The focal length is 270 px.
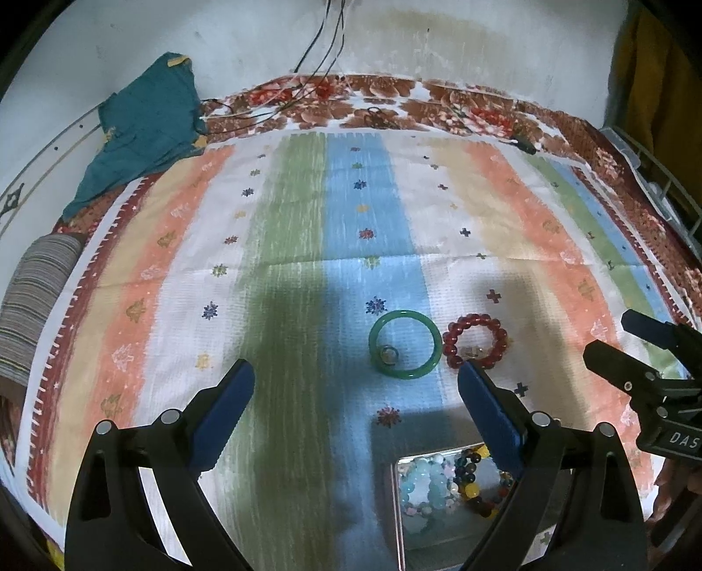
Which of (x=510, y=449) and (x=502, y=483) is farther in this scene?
(x=502, y=483)

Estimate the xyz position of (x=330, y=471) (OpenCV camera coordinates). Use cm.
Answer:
(-2.2, 15.3, 18.9)

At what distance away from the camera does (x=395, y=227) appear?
1.189 feet

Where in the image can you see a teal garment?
(141, 128)

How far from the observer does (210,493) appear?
164 mm

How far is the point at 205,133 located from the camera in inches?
22.58

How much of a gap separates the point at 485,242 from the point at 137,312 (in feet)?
1.61

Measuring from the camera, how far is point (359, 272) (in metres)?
0.32

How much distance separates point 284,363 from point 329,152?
16.55 inches

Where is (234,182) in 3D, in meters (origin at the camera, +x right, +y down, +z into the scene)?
(-0.222, -0.195, 0.428)

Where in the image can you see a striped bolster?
(37, 303)

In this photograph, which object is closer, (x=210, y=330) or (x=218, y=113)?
(x=210, y=330)

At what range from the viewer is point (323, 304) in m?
0.29

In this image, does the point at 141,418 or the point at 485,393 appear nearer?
the point at 485,393

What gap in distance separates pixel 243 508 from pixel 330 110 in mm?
819

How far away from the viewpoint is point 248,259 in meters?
0.32

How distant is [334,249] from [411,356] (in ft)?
0.54

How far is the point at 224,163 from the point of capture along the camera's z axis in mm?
475

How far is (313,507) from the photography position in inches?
6.60
